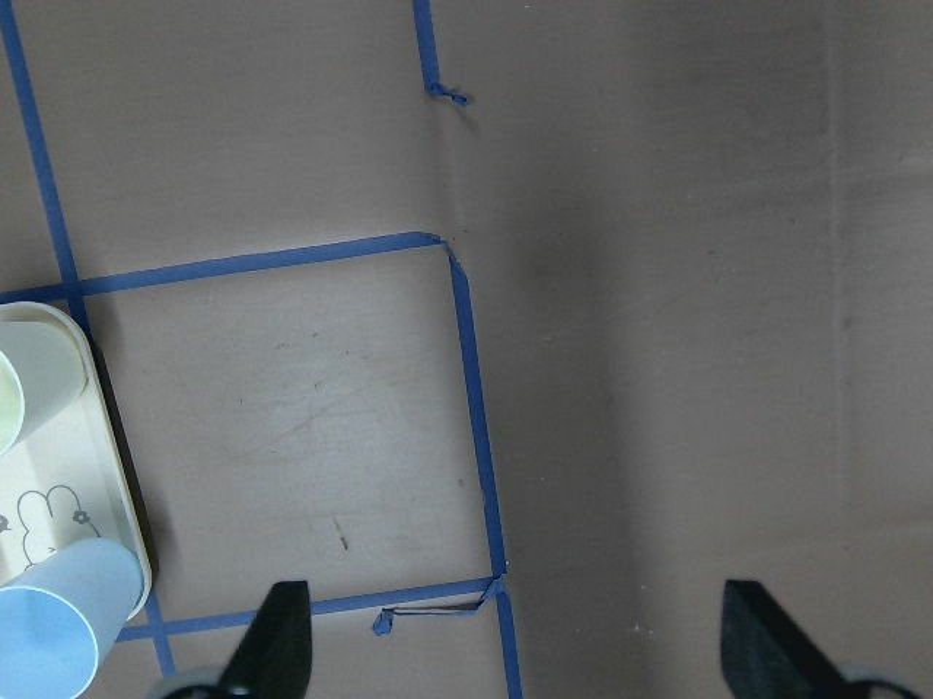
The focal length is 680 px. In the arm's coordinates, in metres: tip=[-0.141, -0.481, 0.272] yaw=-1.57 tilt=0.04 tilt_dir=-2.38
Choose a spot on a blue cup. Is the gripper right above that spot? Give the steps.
Blue cup: pixel (53, 642)
Going straight down, the gripper lands at: (479, 379)
Error right in the picture ≈ -0.273 m
Error up in the picture ≈ -0.156 m
Picture right, in the arm's axes = (cos(yaw), sin(yaw)) = (cos(-1.57), sin(-1.57)) = (0.001, -1.000)
Picture up, in the arm's axes = (-sin(yaw), cos(yaw)) = (1.000, 0.001)
Move = error right * picture right + error up * picture up = -0.273 * (0.001, -1.000) + (-0.156) * (1.000, 0.001) = (-0.156, 0.273) m
Target = tip + move = (-0.141, -0.481) + (-0.156, 0.273) = (-0.297, -0.208) m
Length of the move = sqrt((-0.156)^2 + 0.273^2) = 0.314 m
Lined up (within 0.02 m)? 0.314 >= 0.02, so no
